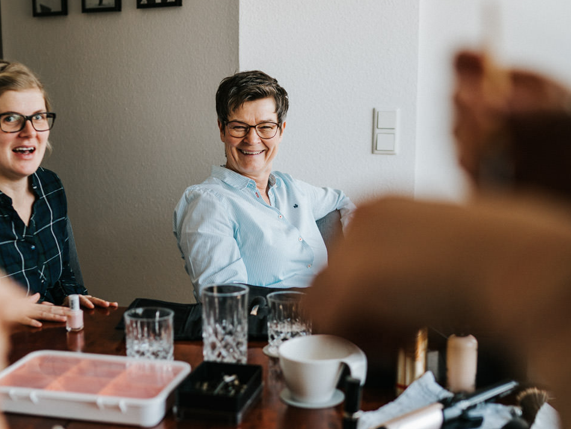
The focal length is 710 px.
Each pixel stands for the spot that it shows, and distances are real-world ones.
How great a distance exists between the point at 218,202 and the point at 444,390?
3.70 feet

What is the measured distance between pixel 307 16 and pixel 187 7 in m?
0.59

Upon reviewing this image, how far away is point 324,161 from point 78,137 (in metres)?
1.16

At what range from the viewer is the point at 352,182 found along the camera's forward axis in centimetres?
276

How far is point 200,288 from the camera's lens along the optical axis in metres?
2.15

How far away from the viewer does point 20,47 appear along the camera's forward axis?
3164mm

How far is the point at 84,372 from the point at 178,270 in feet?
5.87

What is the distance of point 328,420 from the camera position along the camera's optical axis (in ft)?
4.04

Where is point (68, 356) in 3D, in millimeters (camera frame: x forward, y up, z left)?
(1423, -294, 448)

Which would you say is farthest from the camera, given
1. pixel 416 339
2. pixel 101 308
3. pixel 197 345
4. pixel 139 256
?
pixel 139 256

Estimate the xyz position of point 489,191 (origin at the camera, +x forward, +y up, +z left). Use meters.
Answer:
(0.33, 0.01, -0.09)

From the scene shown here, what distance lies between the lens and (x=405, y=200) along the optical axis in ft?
1.12

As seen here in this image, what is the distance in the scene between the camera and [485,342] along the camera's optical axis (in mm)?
1349

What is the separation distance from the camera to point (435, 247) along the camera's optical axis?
33cm

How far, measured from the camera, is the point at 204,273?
83.2 inches

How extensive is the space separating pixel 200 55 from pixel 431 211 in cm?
275

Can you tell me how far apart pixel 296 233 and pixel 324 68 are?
2.23 feet

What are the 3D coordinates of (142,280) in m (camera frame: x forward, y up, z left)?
(3.17, -0.30, 0.65)

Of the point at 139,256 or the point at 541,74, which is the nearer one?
the point at 541,74

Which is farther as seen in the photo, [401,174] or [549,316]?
[401,174]

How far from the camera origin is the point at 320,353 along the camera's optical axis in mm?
1371

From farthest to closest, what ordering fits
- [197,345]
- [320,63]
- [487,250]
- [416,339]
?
[320,63] > [197,345] > [416,339] > [487,250]

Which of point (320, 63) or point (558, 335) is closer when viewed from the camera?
point (558, 335)
